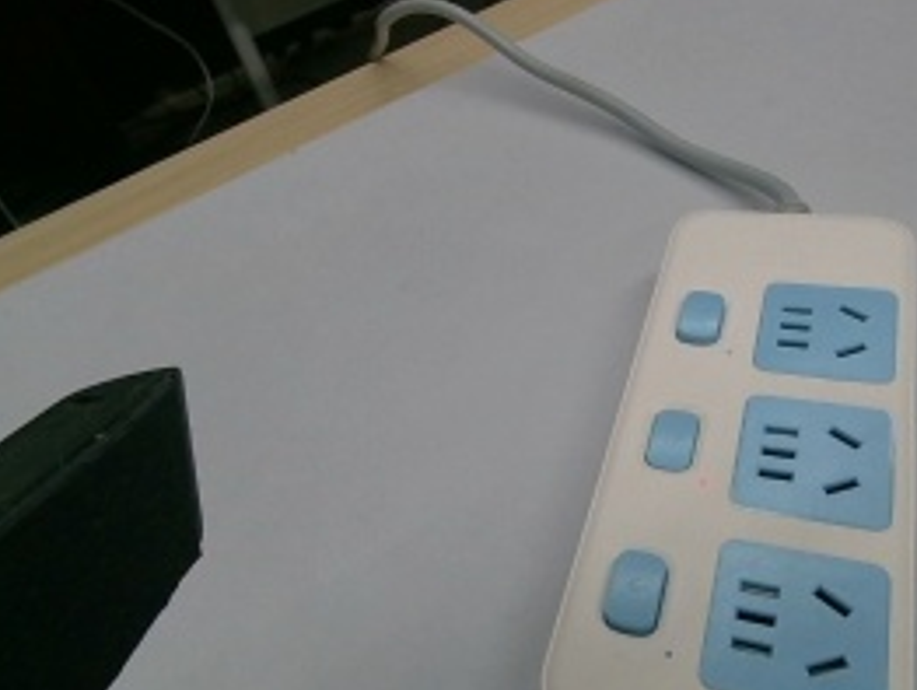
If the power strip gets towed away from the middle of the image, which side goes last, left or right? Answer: Left
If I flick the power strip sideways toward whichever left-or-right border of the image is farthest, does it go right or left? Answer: Left
